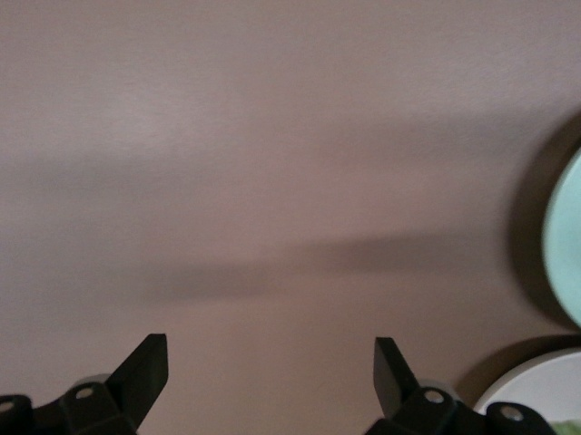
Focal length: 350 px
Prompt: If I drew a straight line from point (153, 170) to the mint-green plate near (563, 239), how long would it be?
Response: 12.0 inches

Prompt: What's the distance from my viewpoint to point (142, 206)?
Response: 10.7 inches

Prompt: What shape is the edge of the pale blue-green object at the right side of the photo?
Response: Its visible edge is curved, like part of a circle.

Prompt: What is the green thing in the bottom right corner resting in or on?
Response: A white round-edged dish

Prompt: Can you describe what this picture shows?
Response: Two black gripper fingers reach in from the bottom over a plain pinkish-brown surface, with parts of a pale blue-green round object and a white dish holding something green at the right edge.

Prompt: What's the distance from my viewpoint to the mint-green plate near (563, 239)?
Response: 9.8 inches

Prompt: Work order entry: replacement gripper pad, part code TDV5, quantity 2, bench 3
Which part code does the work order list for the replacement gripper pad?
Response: TDV5

